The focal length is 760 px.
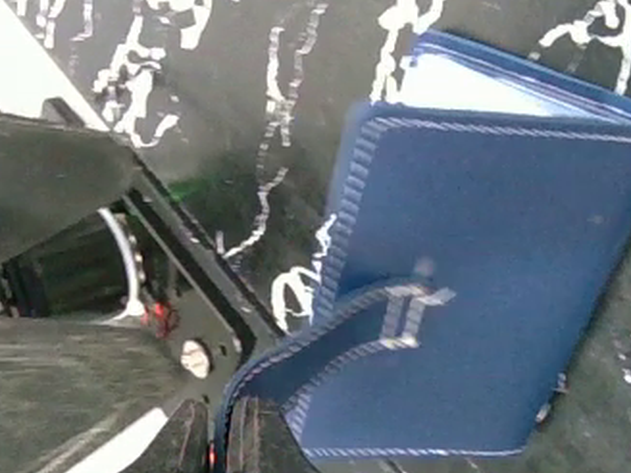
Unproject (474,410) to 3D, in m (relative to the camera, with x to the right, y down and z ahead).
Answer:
(0.045, 0.050, 0.215)

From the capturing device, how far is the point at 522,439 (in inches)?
9.05

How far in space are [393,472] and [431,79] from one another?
0.155m

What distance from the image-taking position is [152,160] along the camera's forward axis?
0.366 m

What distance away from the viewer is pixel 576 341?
0.214 m

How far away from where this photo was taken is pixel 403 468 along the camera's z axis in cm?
28.7

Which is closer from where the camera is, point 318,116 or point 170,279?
point 318,116

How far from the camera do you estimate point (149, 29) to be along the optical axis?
340mm

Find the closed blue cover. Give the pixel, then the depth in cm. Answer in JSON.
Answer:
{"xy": [495, 289], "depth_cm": 19.2}

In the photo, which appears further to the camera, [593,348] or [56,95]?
[56,95]

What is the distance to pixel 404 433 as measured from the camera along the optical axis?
211 mm

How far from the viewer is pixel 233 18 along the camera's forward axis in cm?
29.5

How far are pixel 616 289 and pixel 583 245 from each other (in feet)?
0.072

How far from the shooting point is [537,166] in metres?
0.176

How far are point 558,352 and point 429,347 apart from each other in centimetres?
4.2

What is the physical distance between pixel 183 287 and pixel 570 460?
0.661 feet

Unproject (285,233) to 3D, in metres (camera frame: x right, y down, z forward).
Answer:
(-0.012, -0.001, 0.303)

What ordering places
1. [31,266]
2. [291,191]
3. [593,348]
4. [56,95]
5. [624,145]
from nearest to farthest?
[624,145], [593,348], [291,191], [31,266], [56,95]
